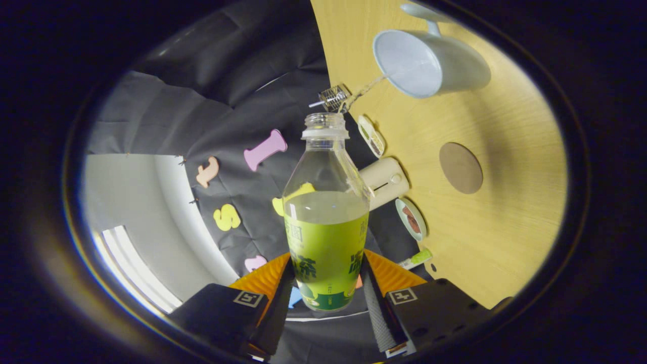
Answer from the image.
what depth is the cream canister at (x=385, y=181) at 593 mm
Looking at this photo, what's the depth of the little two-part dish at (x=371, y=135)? 632 mm
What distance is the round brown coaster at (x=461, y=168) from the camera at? 240 mm
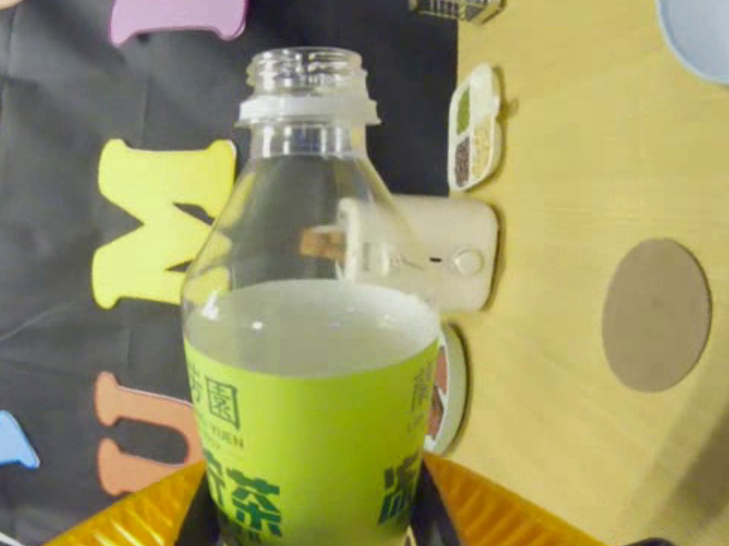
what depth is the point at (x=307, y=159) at 108 mm
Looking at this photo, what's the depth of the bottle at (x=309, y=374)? 96 mm
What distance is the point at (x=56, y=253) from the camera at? 808 mm
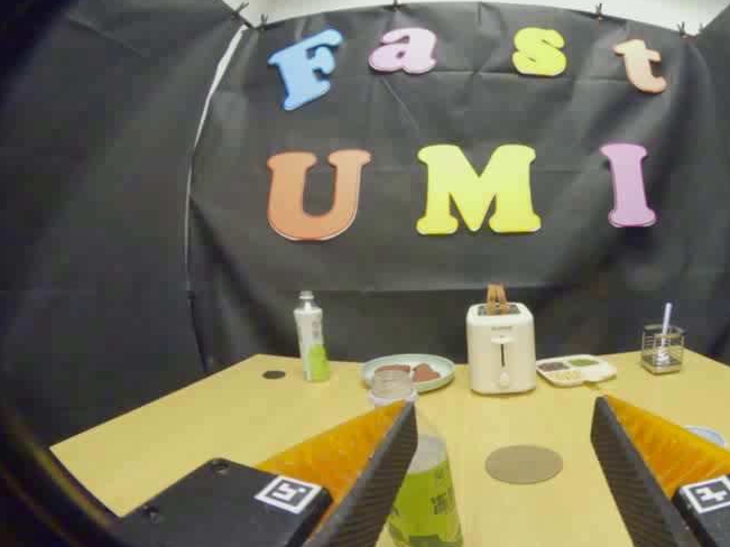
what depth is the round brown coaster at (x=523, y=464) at 354 mm
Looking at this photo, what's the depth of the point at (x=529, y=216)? 900 mm
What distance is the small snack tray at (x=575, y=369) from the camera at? 625 mm
